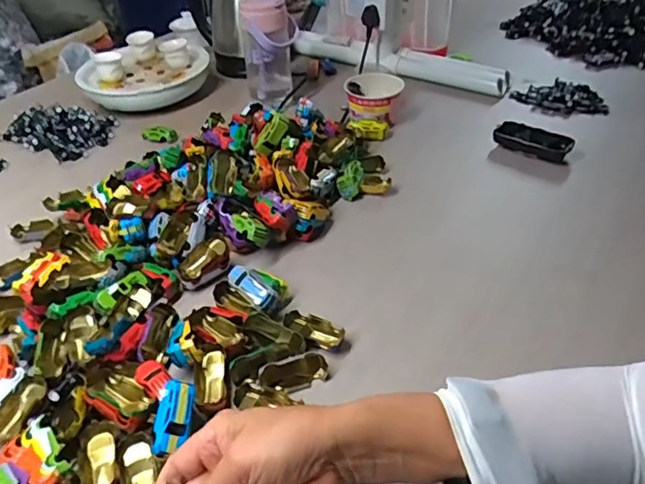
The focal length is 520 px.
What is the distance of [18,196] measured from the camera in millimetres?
776

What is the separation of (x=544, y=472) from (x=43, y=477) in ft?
1.237

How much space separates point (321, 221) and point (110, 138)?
473 millimetres

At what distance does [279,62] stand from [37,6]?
174.8 centimetres

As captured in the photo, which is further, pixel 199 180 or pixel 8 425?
pixel 199 180

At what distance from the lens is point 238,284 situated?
0.562m

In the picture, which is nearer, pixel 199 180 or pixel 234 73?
pixel 199 180

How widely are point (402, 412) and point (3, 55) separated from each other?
2343 mm

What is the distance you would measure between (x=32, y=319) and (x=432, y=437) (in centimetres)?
43.6

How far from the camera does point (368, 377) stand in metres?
0.543

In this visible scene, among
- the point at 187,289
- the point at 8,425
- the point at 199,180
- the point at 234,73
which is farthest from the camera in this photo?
the point at 234,73

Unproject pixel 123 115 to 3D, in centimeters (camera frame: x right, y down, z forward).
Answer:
(-37.2, -23.6, 95.8)

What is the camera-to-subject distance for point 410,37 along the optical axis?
986mm

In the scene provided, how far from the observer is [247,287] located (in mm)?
552

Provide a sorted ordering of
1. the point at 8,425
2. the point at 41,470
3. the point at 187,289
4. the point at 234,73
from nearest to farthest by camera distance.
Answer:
the point at 41,470 < the point at 8,425 < the point at 187,289 < the point at 234,73

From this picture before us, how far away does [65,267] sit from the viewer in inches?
23.48

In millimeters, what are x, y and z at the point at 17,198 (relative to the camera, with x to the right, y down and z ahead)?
(-460, -65, 768)

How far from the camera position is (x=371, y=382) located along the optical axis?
0.536 metres

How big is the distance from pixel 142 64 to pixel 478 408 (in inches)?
38.54

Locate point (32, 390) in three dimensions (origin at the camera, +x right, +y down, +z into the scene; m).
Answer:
(-0.277, 0.141, 0.488)

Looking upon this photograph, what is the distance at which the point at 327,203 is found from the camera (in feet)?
2.320

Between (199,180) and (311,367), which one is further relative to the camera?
(199,180)

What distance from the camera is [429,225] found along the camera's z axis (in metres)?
0.704
